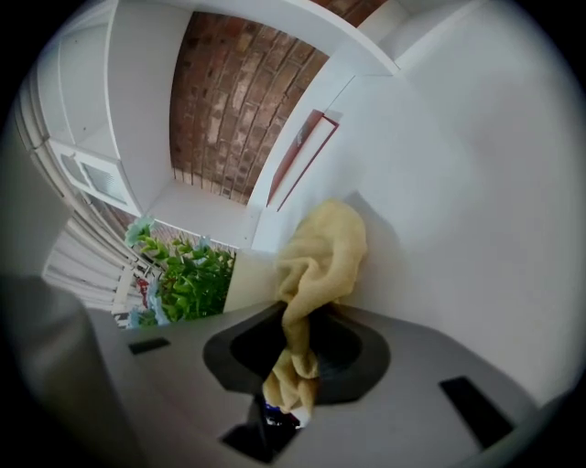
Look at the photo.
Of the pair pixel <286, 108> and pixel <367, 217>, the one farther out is pixel <286, 108>.
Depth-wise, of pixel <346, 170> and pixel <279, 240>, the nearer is pixel <346, 170>.
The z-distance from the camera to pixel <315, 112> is 26.0 cm.
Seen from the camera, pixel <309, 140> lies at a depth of 23.7 cm.
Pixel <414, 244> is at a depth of 7.1 cm.
